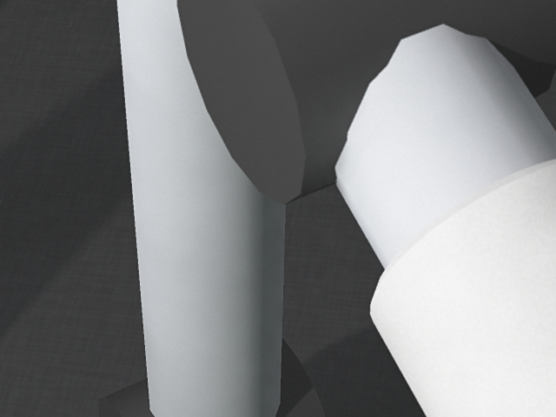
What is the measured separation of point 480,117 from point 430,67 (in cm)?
1.8

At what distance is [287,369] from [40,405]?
224 mm

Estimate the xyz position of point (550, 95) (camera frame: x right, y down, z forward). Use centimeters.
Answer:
(16.7, -6.9, 103.9)

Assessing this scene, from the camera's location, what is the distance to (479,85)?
1.356 ft

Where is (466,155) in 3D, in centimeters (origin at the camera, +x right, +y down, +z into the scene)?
(4.5, -1.3, 40.3)

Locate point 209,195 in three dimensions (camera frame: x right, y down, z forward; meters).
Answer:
(-0.022, -0.004, 0.557)

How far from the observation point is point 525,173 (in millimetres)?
391

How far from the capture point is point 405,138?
409 mm

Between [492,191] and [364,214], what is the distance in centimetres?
4.3

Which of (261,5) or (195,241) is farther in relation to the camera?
(195,241)

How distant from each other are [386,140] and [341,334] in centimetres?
50.5

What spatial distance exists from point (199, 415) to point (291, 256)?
0.298 m

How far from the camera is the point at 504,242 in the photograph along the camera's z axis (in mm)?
383

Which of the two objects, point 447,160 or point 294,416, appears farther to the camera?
point 294,416

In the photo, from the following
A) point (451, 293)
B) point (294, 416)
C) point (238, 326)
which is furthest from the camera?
point (294, 416)

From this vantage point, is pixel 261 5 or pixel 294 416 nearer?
pixel 261 5

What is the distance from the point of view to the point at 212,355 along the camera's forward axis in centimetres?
62.9

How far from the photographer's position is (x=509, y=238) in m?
0.384

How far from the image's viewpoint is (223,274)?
591 millimetres

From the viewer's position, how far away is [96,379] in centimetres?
89.5

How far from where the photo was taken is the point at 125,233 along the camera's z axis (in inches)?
38.17

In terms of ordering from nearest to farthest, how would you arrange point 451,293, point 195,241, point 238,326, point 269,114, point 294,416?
point 451,293 → point 269,114 → point 195,241 → point 238,326 → point 294,416

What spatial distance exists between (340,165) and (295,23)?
0.040m
